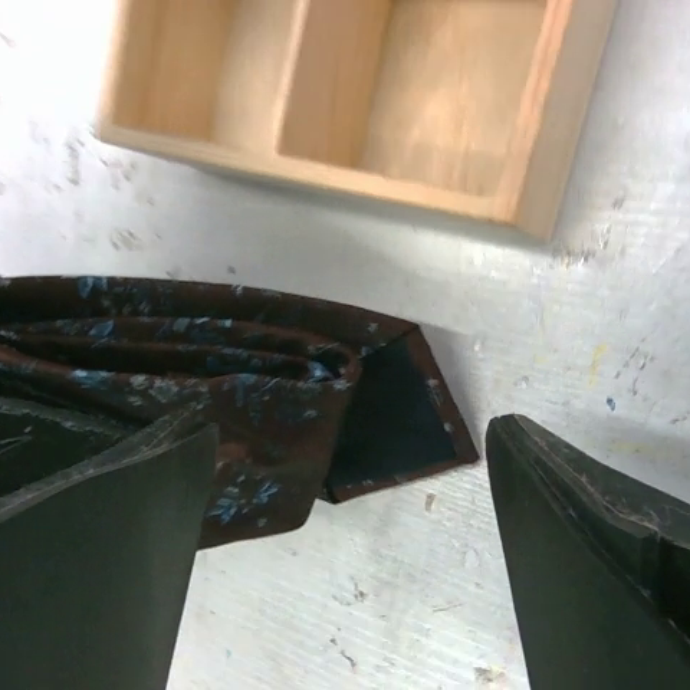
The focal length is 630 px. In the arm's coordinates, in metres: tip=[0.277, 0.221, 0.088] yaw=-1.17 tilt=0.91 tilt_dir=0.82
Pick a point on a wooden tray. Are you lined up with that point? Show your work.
Wooden tray: at (404, 101)
Spot straight below the gripper: (462, 380)
Gap right in the picture ~ -0.023 m
Gap up in the picture ~ 0.102 m
Picture right, in the arm's axes = (cos(yaw), sin(yaw)) = (cos(-1.17), sin(-1.17)) = (0.390, -0.921)
Picture up, in the arm's axes = (-sin(yaw), cos(yaw)) = (0.921, 0.390)
Move = gap right * picture right + gap up * picture up = -0.023 * (0.390, -0.921) + 0.102 * (0.921, 0.390) = (0.085, 0.061) m
Goal = tip + move = (0.277, 0.221) + (0.085, 0.061) = (0.362, 0.282) m
Length of the move = sqrt(0.085**2 + 0.061**2) = 0.105 m
Lined up (within 0.02 m)? 0.105 >= 0.02, so no
